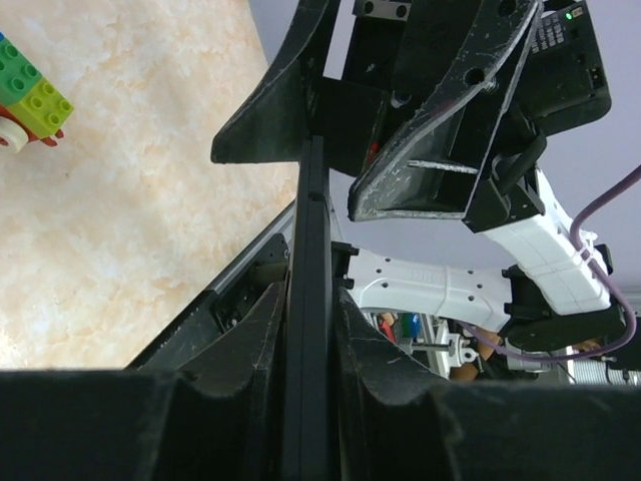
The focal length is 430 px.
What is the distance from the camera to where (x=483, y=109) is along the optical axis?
0.200m

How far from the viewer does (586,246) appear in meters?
0.423

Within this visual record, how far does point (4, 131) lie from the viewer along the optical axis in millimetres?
312

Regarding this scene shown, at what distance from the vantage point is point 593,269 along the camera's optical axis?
1.407 feet

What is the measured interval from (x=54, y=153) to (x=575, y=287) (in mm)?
502

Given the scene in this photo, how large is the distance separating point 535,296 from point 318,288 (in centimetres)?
46.9

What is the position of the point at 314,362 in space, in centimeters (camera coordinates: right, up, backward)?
(-0.1, -2.5, -9.0)

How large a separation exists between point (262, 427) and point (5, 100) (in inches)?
13.47

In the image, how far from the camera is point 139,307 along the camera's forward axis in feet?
1.442

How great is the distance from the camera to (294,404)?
0.269 ft

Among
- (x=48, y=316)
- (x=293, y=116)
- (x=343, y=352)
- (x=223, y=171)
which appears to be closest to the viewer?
(x=343, y=352)

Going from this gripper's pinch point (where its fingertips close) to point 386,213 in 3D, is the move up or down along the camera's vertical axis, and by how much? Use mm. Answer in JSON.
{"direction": "up", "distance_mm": 30}

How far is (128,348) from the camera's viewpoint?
424mm

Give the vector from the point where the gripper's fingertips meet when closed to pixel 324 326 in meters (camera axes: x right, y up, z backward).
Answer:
(0.006, 0.000, 0.050)

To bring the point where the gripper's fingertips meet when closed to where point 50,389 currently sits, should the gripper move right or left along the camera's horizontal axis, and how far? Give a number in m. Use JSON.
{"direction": "left", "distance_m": 0.016}

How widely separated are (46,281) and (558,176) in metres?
0.717

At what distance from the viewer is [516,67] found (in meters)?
0.192

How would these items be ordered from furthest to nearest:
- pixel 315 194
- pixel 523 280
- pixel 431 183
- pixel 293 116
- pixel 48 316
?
pixel 523 280
pixel 48 316
pixel 293 116
pixel 431 183
pixel 315 194

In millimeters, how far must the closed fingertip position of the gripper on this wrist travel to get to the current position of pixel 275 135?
112

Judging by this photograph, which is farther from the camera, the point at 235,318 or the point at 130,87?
the point at 235,318

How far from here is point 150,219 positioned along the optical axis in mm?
461

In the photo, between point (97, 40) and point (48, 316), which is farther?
point (97, 40)

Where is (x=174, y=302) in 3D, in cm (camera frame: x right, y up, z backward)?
(-16.5, -7.0, -48.4)

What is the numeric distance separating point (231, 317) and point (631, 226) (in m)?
0.650

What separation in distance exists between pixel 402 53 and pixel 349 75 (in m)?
0.039

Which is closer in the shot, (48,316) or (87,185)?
(48,316)

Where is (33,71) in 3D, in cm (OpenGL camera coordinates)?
(-21.2, 12.5, -31.0)
